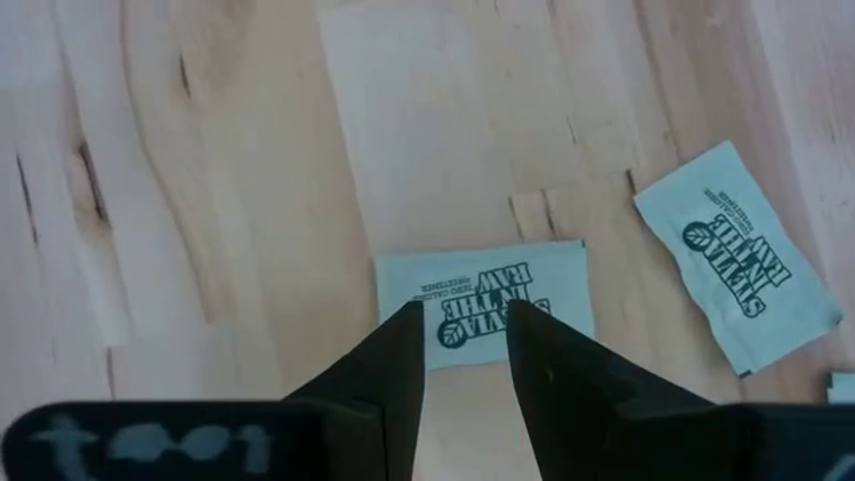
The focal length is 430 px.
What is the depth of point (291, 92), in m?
0.132
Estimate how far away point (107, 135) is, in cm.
13.2
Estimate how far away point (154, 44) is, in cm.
13.3
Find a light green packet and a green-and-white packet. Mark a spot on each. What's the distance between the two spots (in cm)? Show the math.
Light green packet: at (752, 281), depth ≈ 12.6 cm
Green-and-white packet: at (468, 282), depth ≈ 12.8 cm
Gap across the image ≈ 8.4 cm
Depth gap = 12.8 - 12.6 = 0.2 cm
Straight-line distance = √(gap across the image² + depth gap²) = √(8.4² + 0.2²) = 8.4 cm
